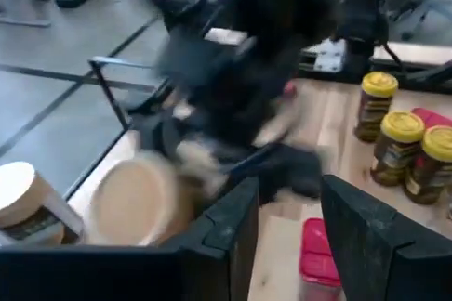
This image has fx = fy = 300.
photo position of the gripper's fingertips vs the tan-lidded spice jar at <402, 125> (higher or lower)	lower
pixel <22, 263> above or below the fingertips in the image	below
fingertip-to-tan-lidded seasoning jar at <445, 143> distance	30.8 cm
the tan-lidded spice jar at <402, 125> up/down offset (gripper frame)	5.9 cm down
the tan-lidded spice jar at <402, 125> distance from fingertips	30.7 cm
